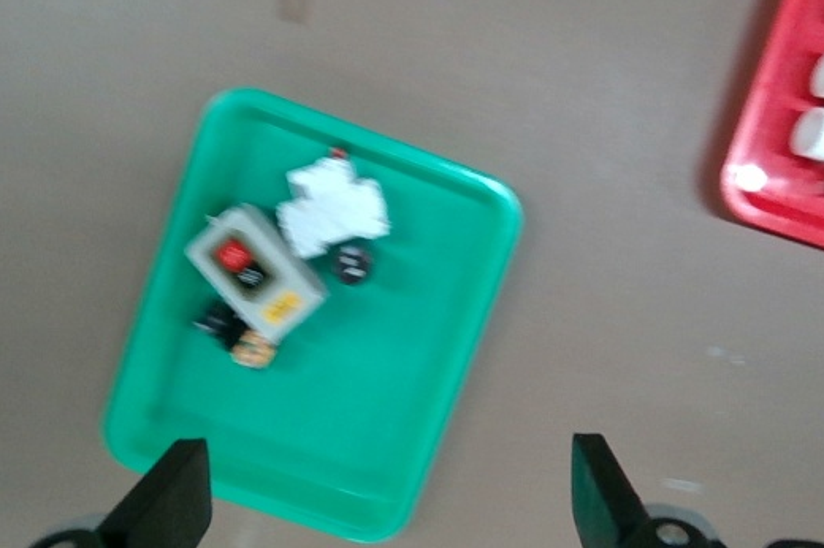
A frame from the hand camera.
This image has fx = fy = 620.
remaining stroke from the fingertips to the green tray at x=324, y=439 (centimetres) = 36
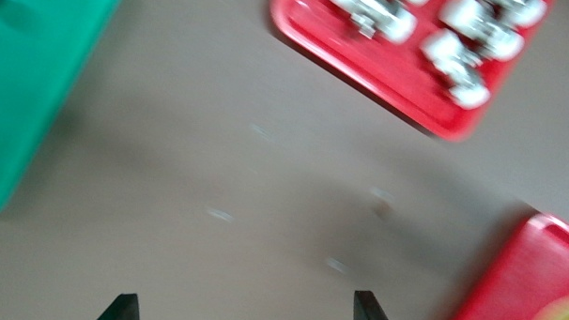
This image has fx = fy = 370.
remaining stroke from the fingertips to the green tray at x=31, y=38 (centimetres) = 25
